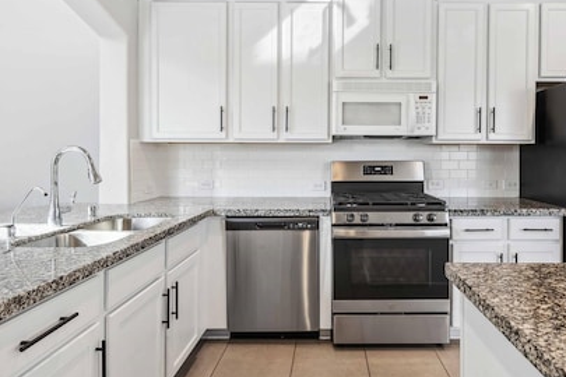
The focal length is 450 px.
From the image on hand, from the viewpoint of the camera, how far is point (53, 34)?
4.06 m

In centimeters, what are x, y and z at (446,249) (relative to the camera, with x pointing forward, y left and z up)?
(288, -108, -40)

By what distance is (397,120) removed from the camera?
3.17 metres

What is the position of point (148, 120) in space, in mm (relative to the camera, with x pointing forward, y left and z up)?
(3362, 969, 503)

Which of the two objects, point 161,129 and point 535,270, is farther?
point 161,129

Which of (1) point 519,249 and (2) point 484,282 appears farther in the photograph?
(1) point 519,249

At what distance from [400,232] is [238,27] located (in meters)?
1.87

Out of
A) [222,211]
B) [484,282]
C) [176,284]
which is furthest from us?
[222,211]

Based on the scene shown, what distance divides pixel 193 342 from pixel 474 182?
2.42 meters

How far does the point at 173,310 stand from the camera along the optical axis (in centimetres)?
247

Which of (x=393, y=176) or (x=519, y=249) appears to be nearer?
(x=519, y=249)

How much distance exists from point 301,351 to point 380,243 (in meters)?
0.87

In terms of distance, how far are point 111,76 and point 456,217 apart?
8.44ft

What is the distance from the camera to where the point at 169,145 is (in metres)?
3.76

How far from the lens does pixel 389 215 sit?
2.90 metres

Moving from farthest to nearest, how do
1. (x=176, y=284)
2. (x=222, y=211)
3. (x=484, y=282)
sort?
(x=222, y=211) → (x=176, y=284) → (x=484, y=282)

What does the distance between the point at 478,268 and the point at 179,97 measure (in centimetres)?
260

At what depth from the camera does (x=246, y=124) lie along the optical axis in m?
3.31

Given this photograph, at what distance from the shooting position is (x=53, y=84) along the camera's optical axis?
4.07 metres

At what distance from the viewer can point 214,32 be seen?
10.7 feet

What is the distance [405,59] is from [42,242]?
8.18 ft

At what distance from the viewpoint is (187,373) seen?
2751 mm

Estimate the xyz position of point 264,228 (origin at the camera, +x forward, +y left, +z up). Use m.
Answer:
(3.04, 0.11, -0.26)
